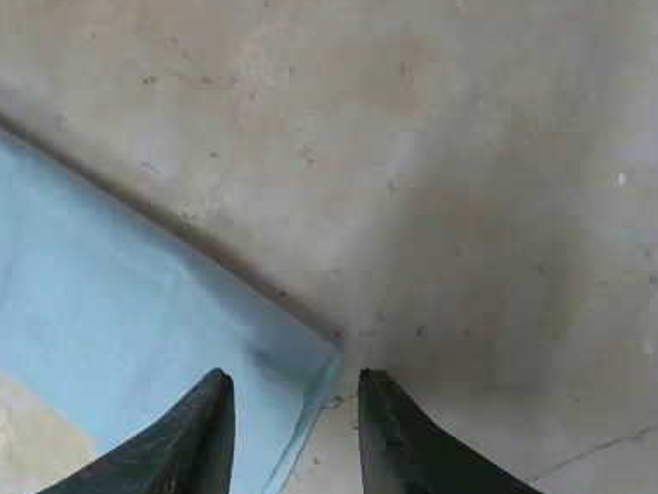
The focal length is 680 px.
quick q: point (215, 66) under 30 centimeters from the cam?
yep
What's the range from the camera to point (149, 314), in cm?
The depth is 16.4 centimeters.
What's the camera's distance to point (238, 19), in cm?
Point (238, 19) sits about 14.4 centimeters away.
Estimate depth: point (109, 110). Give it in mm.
Around 161 millimeters.
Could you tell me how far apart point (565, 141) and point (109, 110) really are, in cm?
Best guess: 10.2 centimeters.
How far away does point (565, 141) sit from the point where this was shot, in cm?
About 12.6 centimeters from the camera.
